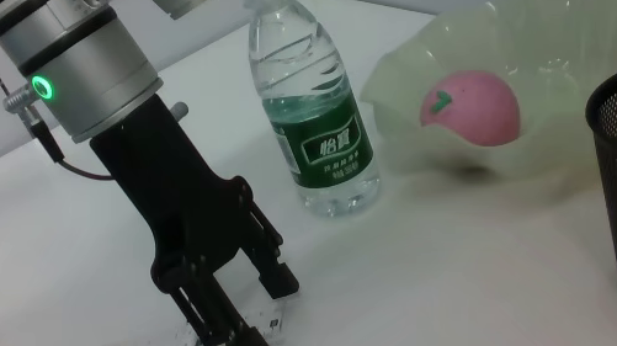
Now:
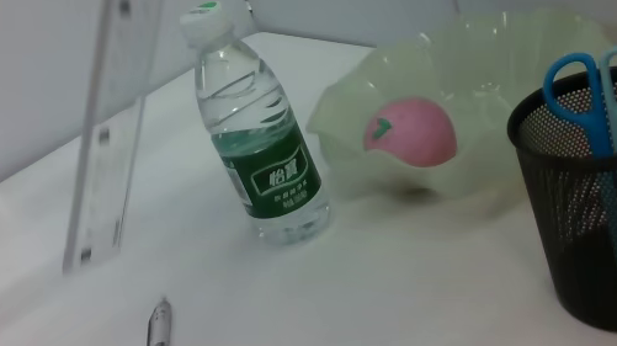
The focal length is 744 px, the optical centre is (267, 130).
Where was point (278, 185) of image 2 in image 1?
[329, 155]
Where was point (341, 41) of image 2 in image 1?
[400, 6]
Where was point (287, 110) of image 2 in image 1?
[343, 77]
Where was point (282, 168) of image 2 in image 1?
[334, 137]
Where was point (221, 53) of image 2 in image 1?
[277, 14]
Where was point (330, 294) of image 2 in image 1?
[377, 271]
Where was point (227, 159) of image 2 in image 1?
[277, 125]
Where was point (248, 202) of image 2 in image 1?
[296, 170]
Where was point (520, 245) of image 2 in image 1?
[584, 234]
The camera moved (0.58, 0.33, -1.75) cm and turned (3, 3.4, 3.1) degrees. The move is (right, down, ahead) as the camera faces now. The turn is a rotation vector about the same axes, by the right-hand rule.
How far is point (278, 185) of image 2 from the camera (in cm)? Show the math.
In image 1: (329, 155)
Lens distortion: small
With the camera's turn undone = (329, 155) rotated by (-3, -3.4, -3.1) degrees = (287, 192)
Parallax in x = 287 - 278 = 9 px, too small to triangulate
Depth ~ 51.1 cm
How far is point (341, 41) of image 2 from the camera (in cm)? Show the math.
In image 1: (400, 6)
Lens distortion: small
With the camera's turn undone = (400, 6) rotated by (-3, -3.4, -3.1) degrees = (348, 41)
Parallax in x = 348 - 341 = 7 px, too small to triangulate
Depth ~ 85.8 cm
